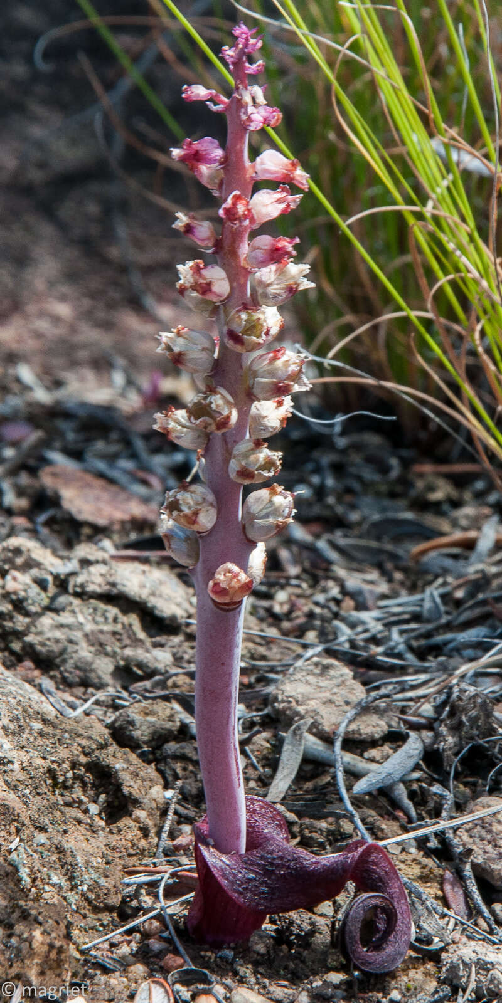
Q: Could you tell me how long the flowering plant near column 240, row 530 is in the real world (inches)?
A: 5.8 in
Q: Along its longest axis, how long is the purple stem near column 223, row 538 (inches)?
A: 5.2 in
Q: camera to the small stone near column 324, row 700 distance pls
(Unit: inches)
A: 10.9 in
Q: I'd like to know the width of the curled leaf tip near column 299, row 887. (Unit: inches)
A: 0.7 in
Q: Depth-wise, the curled leaf tip near column 299, row 887 or the rock near column 91, row 644: which comes first?
A: the curled leaf tip
Q: How far off is the flowering plant near column 240, row 530 from whoever took this picture (inches)?
A: 8.5 in
Q: What is the depth value of the purple stem near column 223, row 538 (inches)?
A: 8.4 in
Q: Give your best guess for how wide the purple stem near column 223, row 538 is. (Unit: inches)
A: 0.3 in
